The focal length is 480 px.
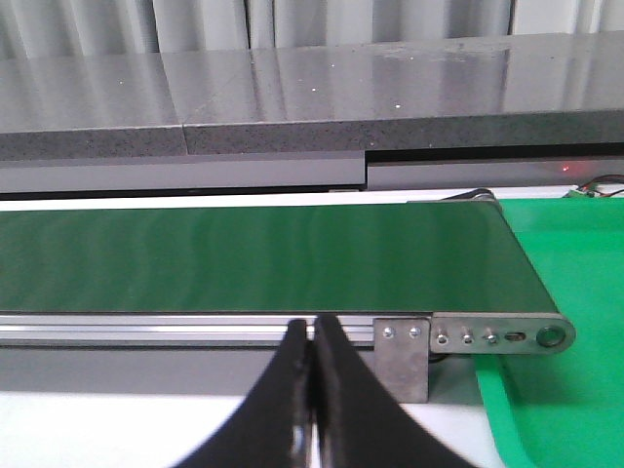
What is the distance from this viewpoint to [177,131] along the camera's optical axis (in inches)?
22.56

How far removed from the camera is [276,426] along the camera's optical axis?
2.80 inches

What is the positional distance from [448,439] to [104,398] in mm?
232

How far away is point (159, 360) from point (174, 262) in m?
0.08

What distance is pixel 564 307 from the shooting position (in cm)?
38.0

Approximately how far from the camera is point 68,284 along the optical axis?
33.8 centimetres

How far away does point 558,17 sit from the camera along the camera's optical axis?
38.48 inches

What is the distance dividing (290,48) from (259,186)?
55.4 centimetres

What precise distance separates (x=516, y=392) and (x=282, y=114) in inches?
15.95

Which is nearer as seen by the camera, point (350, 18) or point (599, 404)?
point (599, 404)

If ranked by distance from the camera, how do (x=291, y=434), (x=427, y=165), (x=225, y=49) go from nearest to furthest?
(x=291, y=434)
(x=427, y=165)
(x=225, y=49)

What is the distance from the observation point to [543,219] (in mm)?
476

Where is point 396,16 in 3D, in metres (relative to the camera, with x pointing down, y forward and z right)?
(-0.441, 1.020, 0.171)

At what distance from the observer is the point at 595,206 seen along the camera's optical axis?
465 millimetres

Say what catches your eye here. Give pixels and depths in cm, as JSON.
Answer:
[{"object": "green tray", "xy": [565, 293], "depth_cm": 39.4}]

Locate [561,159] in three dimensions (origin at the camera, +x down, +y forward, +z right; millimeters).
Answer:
(-75, 559, 285)

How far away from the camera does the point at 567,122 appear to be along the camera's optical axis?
1.737 feet

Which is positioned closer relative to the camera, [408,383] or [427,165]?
[408,383]
